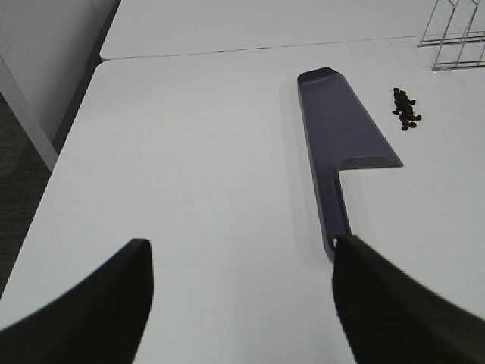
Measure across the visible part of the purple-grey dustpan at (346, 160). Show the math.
Real span ≈ 11.3 cm
Endpoints: (311, 167), (394, 153)
Span in pixels = √((394 - 311)² + (167 - 153)²) = 84 px
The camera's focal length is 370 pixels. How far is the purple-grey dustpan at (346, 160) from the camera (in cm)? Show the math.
Depth = focal length · real span / span in pixels = 370 · 11.3 / 84 = 49.8 cm
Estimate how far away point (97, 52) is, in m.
0.780
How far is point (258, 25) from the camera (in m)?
0.733
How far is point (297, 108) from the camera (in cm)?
56.1
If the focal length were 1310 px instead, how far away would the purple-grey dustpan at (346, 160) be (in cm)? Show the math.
Depth = focal length · real span / span in pixels = 1310 · 11.3 / 84 = 176.2 cm
